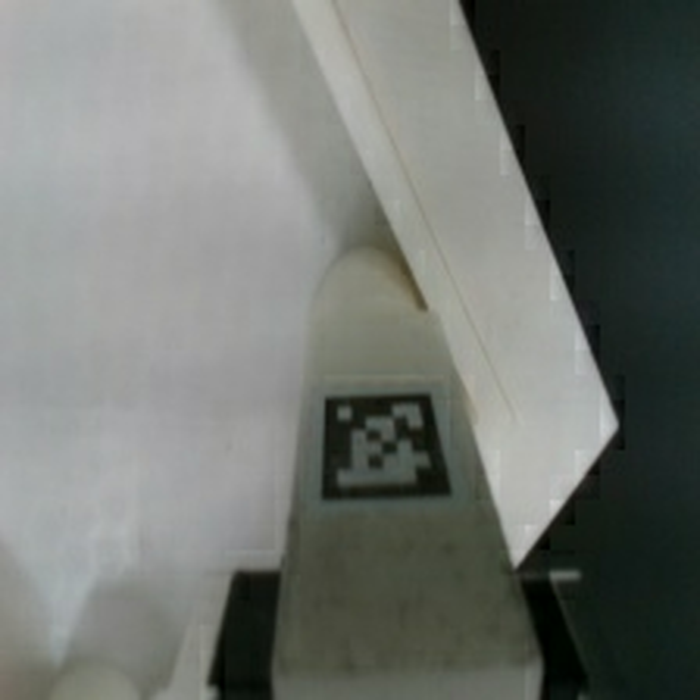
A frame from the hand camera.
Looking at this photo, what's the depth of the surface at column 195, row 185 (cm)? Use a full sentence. The surface at column 195, row 185 lies at roughly 13.2 cm from the camera.
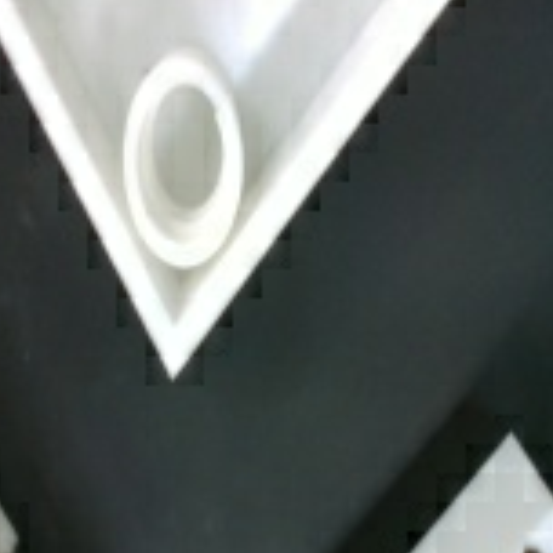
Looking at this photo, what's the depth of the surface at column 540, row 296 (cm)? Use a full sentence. The surface at column 540, row 296 lies at roughly 20.0 cm from the camera.
